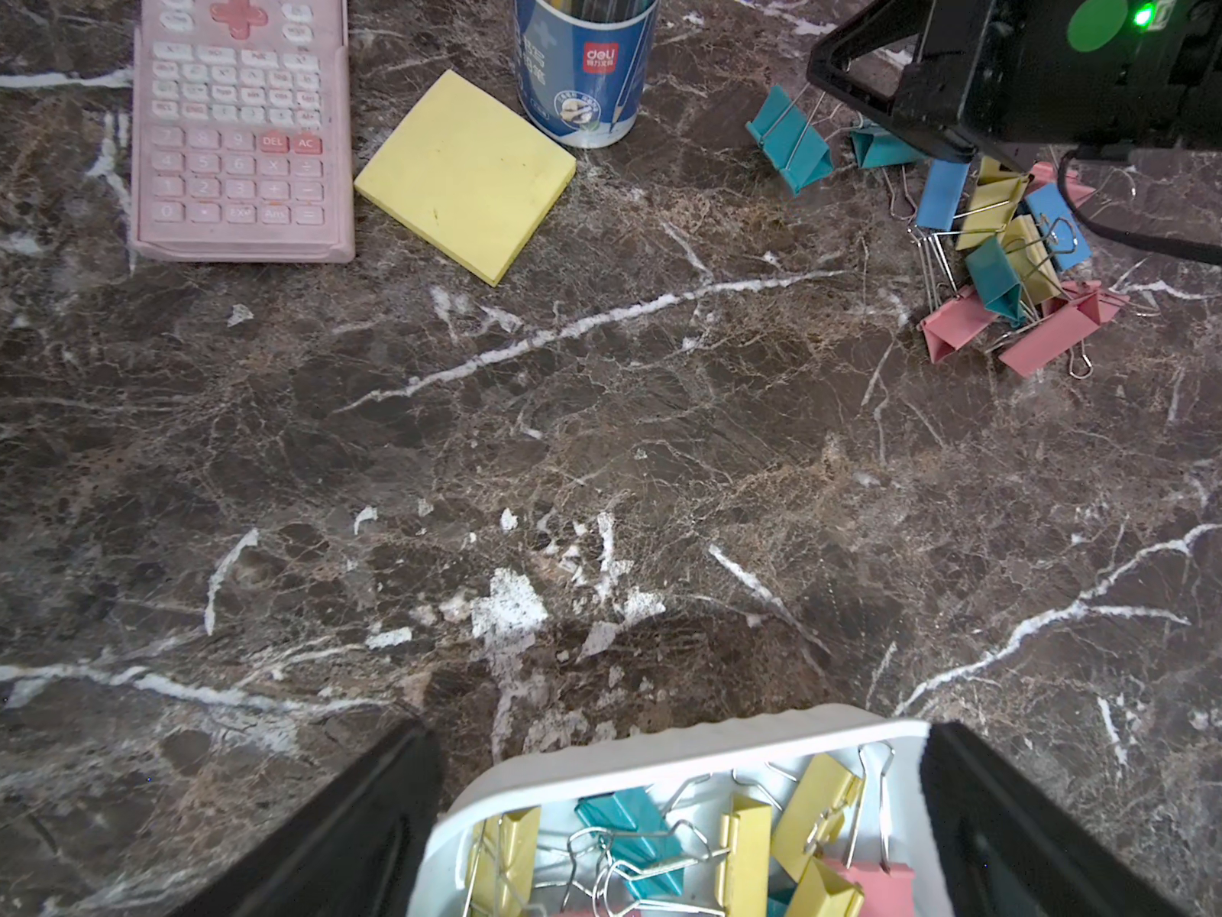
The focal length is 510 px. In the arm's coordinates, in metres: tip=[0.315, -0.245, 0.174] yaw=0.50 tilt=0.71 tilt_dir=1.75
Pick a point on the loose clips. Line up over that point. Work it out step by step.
Loose clips: at (1003, 262)
Spot straight below the gripper: (595, 637)
Gap right in the image ~ 0.229 m
Gap up in the image ~ 0.194 m
Image right, in the arm's axes = (cos(yaw), sin(yaw)) = (cos(0.50), sin(0.50)) = (0.878, 0.479)
Image up, in the arm's axes = (-sin(yaw), cos(yaw)) = (-0.479, 0.878)
Move = gap right * image right + gap up * image up = 0.229 * (0.878, 0.479) + 0.194 * (-0.479, 0.878) = (0.108, 0.280) m
Goal = tip + move = (0.315, -0.245) + (0.108, 0.280) = (0.423, 0.035) m
Distance to move = sqrt(0.108**2 + 0.280**2) = 0.300 m
Already lined up (within 0.02 m)? 0.300 >= 0.02, so no
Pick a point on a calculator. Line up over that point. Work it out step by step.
Calculator: at (237, 127)
Spot straight below the gripper: (595, 637)
Gap right in the image ~ -0.164 m
Gap up in the image ~ 0.211 m
Image right, in the arm's axes = (cos(yaw), sin(yaw)) = (cos(0.50), sin(0.50)) = (0.878, 0.479)
Image up, in the arm's axes = (-sin(yaw), cos(yaw)) = (-0.479, 0.878)
Move = gap right * image right + gap up * image up = -0.164 * (0.878, 0.479) + 0.211 * (-0.479, 0.878) = (-0.245, 0.107) m
Goal = tip + move = (0.315, -0.245) + (-0.245, 0.107) = (0.070, -0.138) m
Distance to move = sqrt((-0.245)**2 + 0.107**2) = 0.267 m
Already lined up (within 0.02 m)? 0.267 >= 0.02, so no
